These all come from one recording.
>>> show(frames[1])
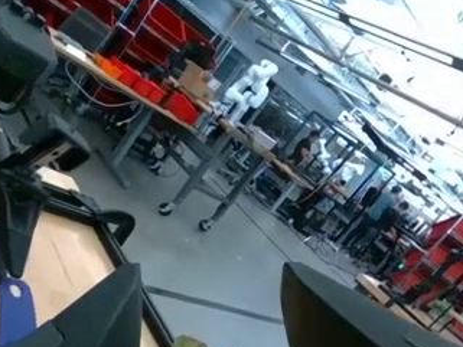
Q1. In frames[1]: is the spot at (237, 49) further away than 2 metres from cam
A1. Yes

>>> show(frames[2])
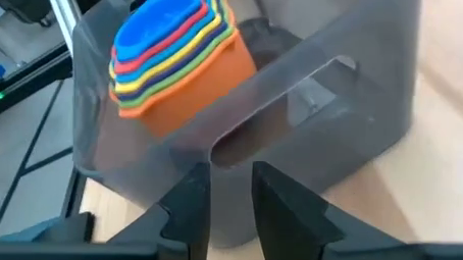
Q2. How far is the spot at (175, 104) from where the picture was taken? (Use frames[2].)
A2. ~0.15 metres

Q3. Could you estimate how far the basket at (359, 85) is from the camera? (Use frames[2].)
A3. ~0.12 metres

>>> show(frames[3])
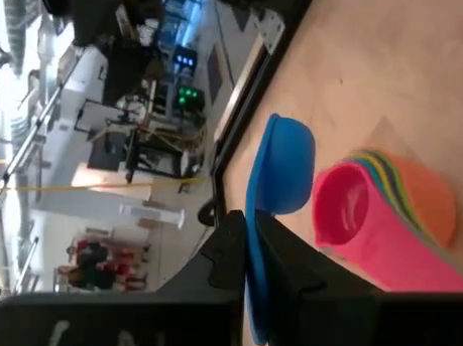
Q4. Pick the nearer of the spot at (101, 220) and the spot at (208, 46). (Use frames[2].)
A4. The spot at (208, 46)

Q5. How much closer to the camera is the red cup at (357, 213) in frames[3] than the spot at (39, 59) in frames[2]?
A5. 0.20 metres

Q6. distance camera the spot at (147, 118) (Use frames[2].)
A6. ~0.16 metres

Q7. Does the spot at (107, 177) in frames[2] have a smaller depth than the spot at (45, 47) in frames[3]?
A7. Yes

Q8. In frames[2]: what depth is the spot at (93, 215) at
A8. ~0.21 metres

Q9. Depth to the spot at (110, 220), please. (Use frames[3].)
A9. ~4.42 metres

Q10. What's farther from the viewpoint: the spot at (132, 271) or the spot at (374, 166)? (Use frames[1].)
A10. The spot at (374, 166)

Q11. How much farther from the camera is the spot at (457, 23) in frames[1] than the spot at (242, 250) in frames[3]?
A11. 4.84 metres

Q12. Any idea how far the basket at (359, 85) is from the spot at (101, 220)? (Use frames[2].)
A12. ~0.17 metres

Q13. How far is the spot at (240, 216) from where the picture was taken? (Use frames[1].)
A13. ~5.57 metres

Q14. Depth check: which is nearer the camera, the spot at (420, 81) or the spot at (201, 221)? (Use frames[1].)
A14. The spot at (201, 221)

